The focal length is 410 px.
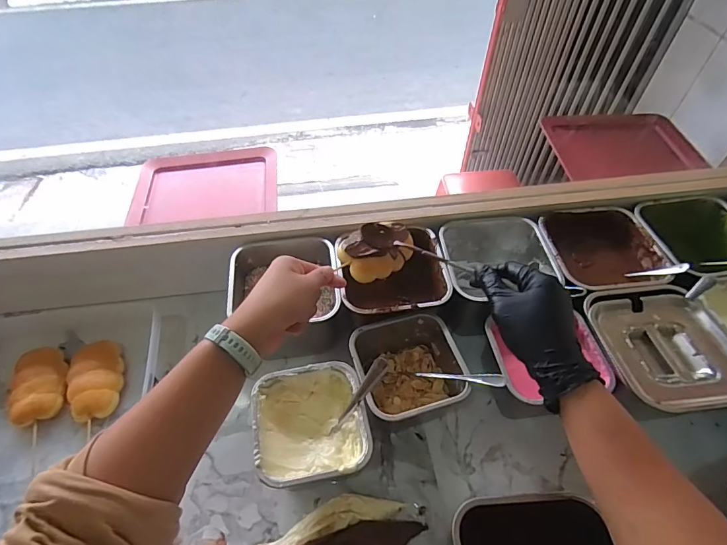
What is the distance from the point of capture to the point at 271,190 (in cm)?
105.1

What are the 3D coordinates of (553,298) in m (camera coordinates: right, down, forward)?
(0.160, 0.022, 0.359)

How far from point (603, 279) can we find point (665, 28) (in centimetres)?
129.2

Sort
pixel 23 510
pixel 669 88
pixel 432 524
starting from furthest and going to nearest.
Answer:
1. pixel 669 88
2. pixel 432 524
3. pixel 23 510

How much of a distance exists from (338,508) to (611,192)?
0.563 m

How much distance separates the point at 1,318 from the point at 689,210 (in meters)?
1.047

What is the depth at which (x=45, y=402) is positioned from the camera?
1.650 ft

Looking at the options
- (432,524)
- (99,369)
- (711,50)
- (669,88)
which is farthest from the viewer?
(669,88)

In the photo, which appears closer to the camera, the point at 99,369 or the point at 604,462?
the point at 604,462

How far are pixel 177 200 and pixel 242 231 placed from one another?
0.627m

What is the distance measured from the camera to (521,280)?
1.236 feet

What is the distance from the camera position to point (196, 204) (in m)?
1.078

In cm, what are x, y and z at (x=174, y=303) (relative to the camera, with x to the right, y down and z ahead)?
(-28.3, 4.7, 60.3)

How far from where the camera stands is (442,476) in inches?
19.15

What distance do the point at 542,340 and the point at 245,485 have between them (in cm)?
36.6

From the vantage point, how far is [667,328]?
49.3 centimetres

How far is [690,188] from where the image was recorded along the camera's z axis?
2.064 feet

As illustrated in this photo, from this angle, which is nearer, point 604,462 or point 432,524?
point 604,462

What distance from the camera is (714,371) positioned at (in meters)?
0.454

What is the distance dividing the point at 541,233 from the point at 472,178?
969 millimetres

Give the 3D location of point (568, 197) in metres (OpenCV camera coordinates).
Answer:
(0.293, -0.108, 0.613)

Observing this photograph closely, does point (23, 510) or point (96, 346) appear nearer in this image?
point (23, 510)

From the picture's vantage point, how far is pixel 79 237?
1.838ft
